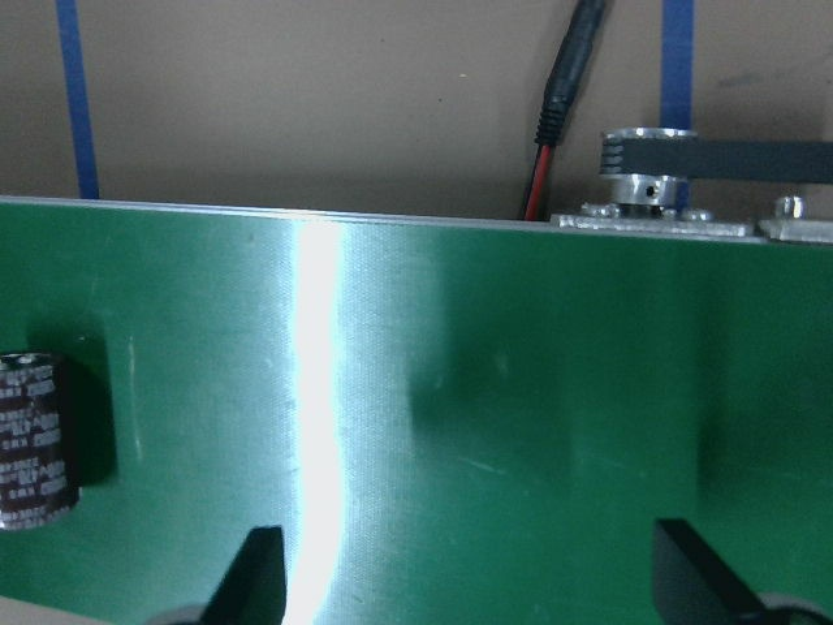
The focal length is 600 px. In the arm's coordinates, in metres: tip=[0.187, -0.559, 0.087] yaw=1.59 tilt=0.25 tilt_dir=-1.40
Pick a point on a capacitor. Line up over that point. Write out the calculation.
Capacitor: pixel (39, 481)
Going straight down, the gripper lands at: (477, 500)
Offset right in the picture ≈ -0.139 m
Offset up in the picture ≈ 0.002 m
Picture right, in the arm's axes = (cos(yaw), sin(yaw)) = (cos(1.59), sin(1.59)) = (-0.019, 1.000)
Picture up, in the arm's axes = (-sin(yaw), cos(yaw)) = (-1.000, -0.019)
Move = offset right × picture right + offset up × picture up = -0.139 × (-0.019, 1.000) + 0.002 × (-1.000, -0.019) = (0.001, -0.139) m
Target = tip + move = (0.187, -0.559) + (0.001, -0.139) = (0.188, -0.698) m
Distance to move = √(0.001² + (-0.139)²) = 0.139 m
Already lined up (within 0.02 m)? 0.139 ≥ 0.02, so no
